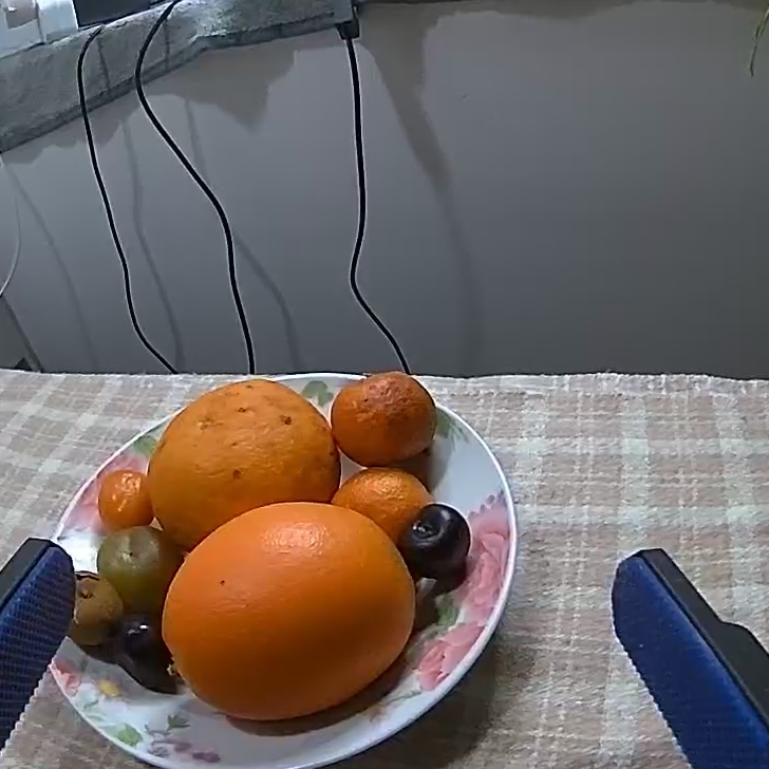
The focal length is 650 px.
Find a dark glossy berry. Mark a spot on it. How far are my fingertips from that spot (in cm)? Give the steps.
Where the fingertips would meet: pixel (345, 545), depth ≈ 12.9 cm
Dark glossy berry: pixel (436, 544), depth ≈ 19.8 cm
Forward = object depth − fingertip depth = 19.8 − 12.9 = 6.9 cm
Right of the fingertips ≈ 2.9 cm
Down from the fingertips ≈ 2.0 cm
Straight-line distance = √(forward² + right² + down²) = √(6.9² + 2.9² + 2.0²) = 7.7 cm
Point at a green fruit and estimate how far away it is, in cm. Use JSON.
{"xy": [136, 558], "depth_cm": 21.9}
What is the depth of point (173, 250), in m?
0.55
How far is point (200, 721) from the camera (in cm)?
18.1
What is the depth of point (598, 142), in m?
0.39
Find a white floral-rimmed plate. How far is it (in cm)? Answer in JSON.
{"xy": [184, 734], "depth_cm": 17.3}
